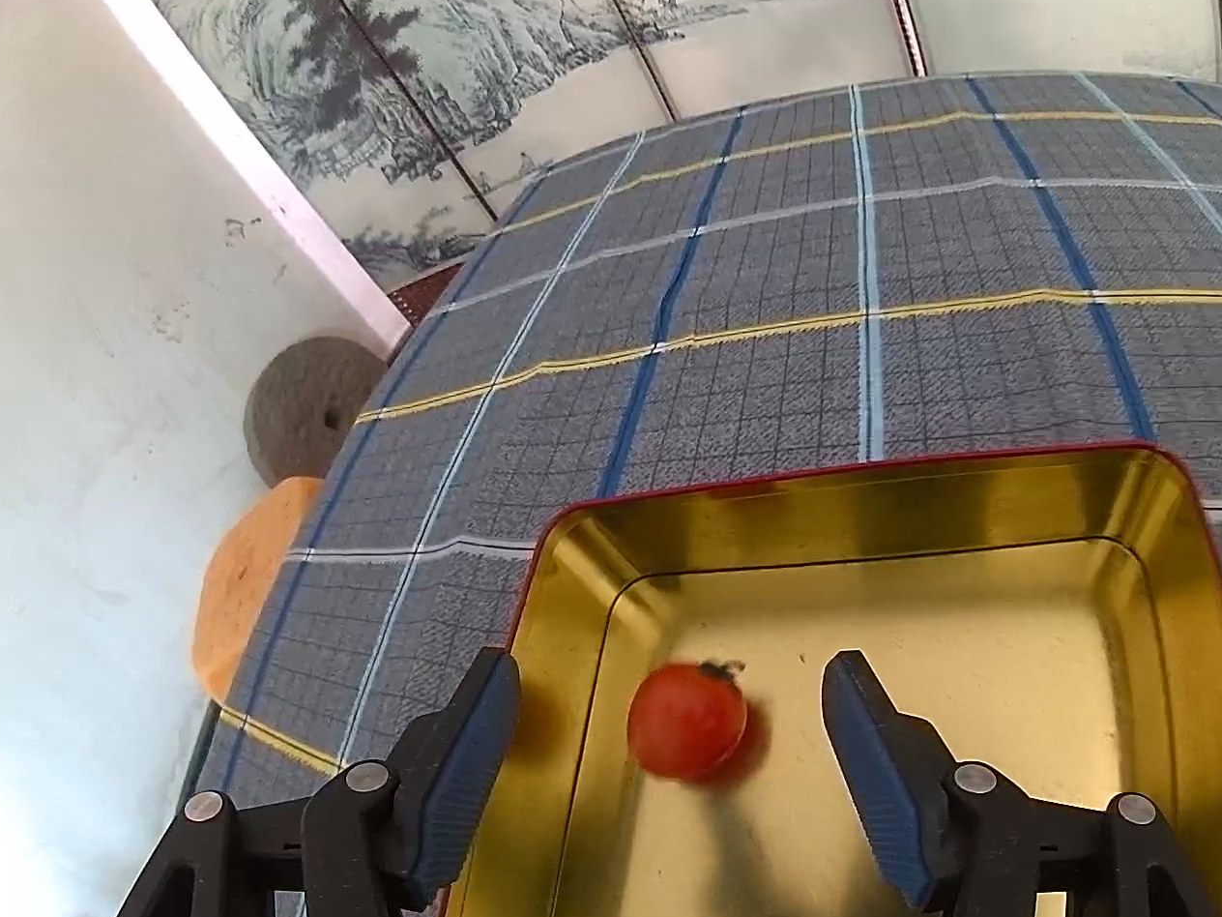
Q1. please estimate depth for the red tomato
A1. 14.8 centimeters

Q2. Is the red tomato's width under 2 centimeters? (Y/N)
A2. N

